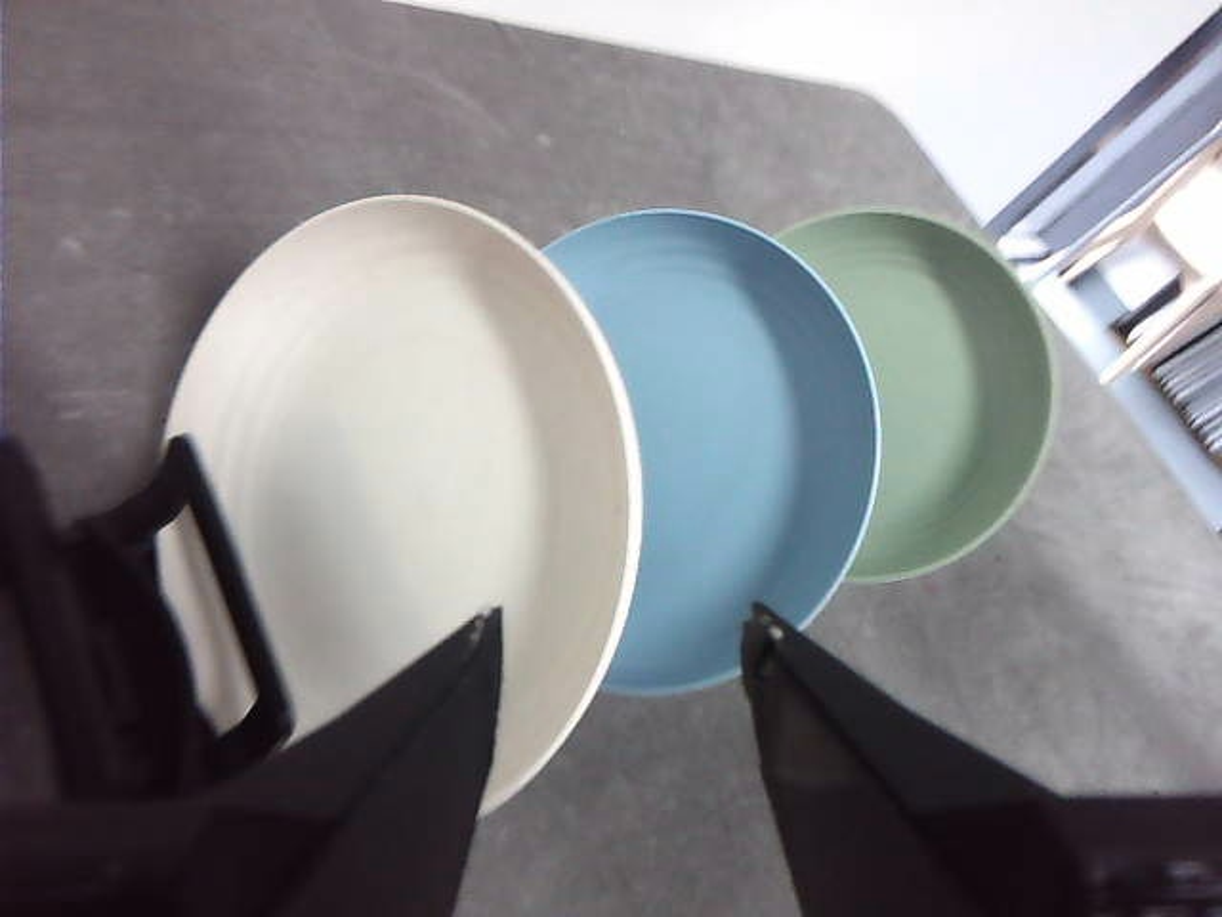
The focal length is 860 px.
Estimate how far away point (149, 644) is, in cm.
30.9
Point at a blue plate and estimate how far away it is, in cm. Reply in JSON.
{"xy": [745, 367], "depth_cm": 37.4}
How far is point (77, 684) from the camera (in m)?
0.28
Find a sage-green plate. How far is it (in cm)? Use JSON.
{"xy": [940, 310], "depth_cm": 47.3}
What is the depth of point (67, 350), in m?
0.38
